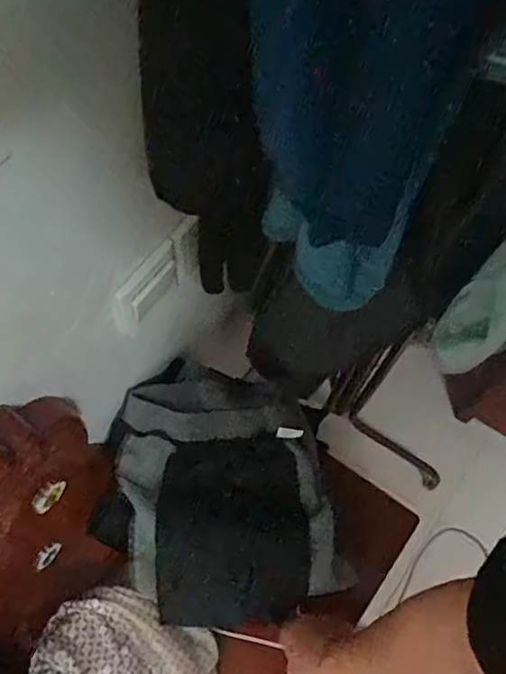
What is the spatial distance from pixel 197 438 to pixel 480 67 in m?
0.546

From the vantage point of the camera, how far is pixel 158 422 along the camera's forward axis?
0.713m

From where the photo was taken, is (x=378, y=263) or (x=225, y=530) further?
(x=225, y=530)

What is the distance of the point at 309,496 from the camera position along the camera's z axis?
0.702 meters

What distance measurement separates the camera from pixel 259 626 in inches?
26.33

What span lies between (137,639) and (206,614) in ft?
0.284

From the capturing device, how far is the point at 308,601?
0.677 meters

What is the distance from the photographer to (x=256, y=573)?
26.55 inches

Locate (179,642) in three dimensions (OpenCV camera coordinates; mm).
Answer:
(-87, 364, 636)

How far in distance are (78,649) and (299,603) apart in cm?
27.0

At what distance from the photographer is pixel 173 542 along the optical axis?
2.186 feet

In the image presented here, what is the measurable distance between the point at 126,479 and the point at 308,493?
0.228 metres

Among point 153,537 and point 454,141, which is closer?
point 454,141

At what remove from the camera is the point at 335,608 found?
0.675m

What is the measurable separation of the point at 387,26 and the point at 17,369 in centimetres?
62.6

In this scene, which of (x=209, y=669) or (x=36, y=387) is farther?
(x=36, y=387)

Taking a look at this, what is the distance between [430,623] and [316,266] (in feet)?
1.076

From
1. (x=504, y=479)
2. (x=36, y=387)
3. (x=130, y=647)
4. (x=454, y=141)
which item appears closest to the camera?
(x=454, y=141)

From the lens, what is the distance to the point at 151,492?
0.680m

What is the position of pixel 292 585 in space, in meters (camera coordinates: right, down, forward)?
(0.049, 0.308, 0.678)

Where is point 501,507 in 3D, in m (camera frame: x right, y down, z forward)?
(0.626, 0.436, 1.444)

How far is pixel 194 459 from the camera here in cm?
70.9

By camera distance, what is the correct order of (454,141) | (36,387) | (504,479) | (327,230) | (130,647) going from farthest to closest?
(504,479) > (36,387) > (130,647) > (327,230) > (454,141)
